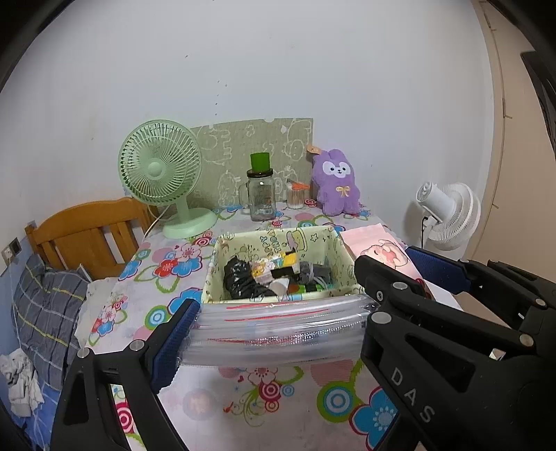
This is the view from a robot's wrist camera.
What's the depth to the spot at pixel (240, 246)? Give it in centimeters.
35.5 centimeters
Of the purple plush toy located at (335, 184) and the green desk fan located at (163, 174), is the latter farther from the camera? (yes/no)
No
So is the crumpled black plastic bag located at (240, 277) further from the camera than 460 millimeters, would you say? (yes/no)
No
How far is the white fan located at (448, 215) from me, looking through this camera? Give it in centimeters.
61.7 centimeters
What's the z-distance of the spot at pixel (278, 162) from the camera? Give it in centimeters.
66.4 centimeters
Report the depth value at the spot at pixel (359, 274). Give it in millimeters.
121 millimeters
